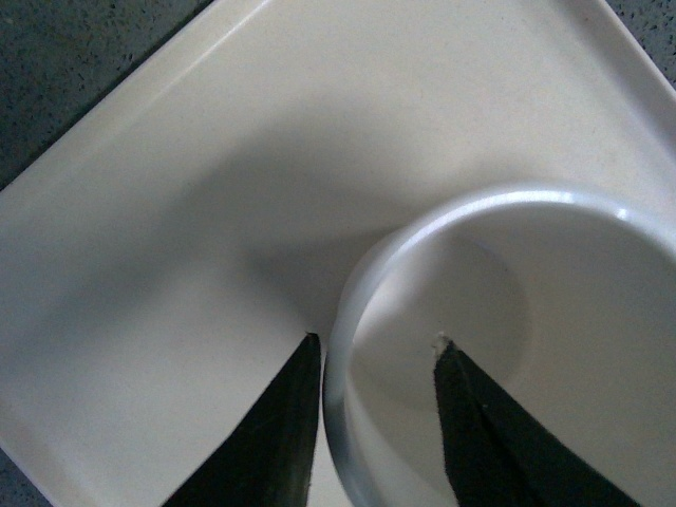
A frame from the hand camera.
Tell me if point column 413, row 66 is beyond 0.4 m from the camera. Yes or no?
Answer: No.
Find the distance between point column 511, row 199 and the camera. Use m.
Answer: About 0.093 m.
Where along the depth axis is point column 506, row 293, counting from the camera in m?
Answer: About 0.168 m.
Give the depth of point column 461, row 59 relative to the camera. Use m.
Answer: About 0.171 m.
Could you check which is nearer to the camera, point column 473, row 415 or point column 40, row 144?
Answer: Point column 473, row 415.
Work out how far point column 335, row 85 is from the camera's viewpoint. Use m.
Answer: About 0.171 m.
